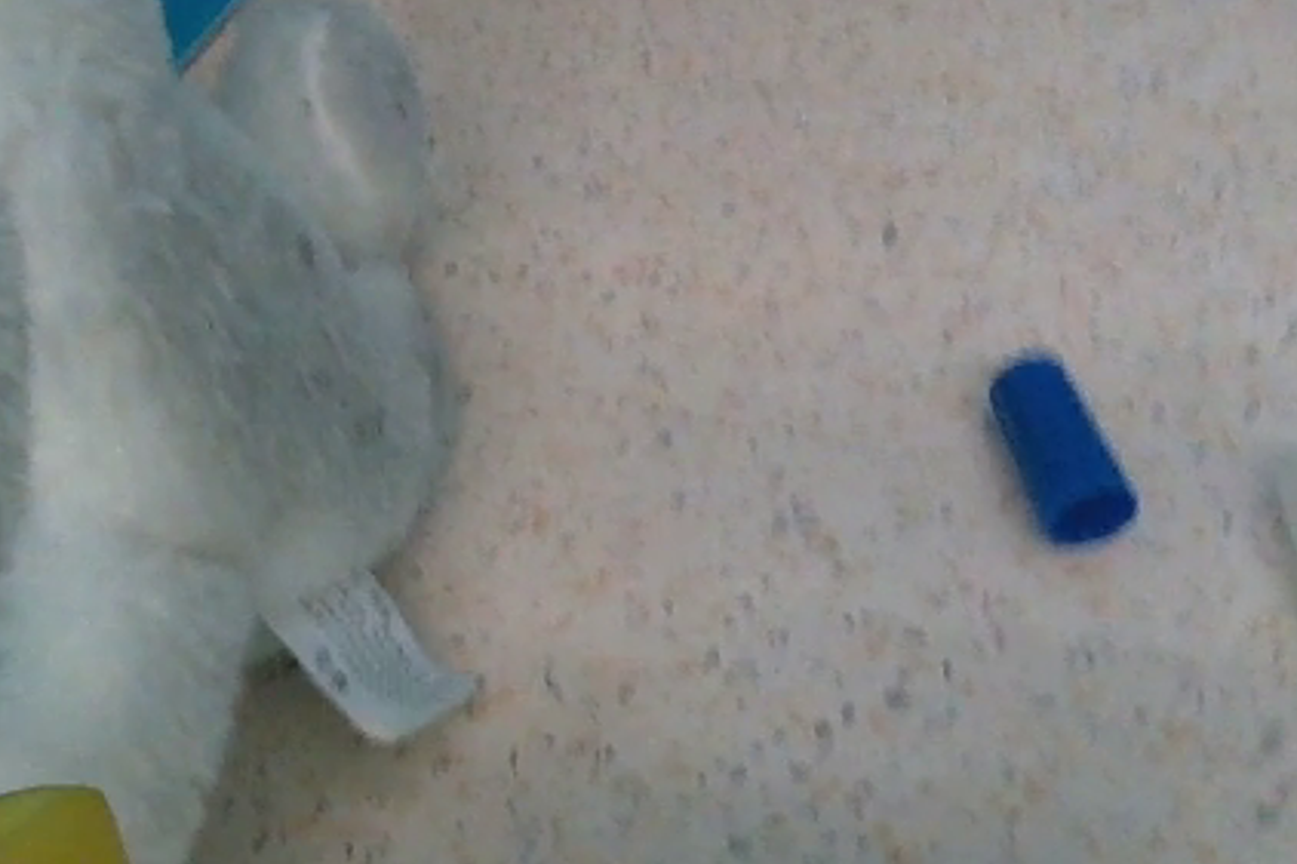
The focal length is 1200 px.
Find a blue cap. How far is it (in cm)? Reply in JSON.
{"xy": [1074, 481], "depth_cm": 19.1}
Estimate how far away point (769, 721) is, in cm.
18.6
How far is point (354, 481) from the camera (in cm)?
18.5
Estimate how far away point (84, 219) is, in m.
0.143
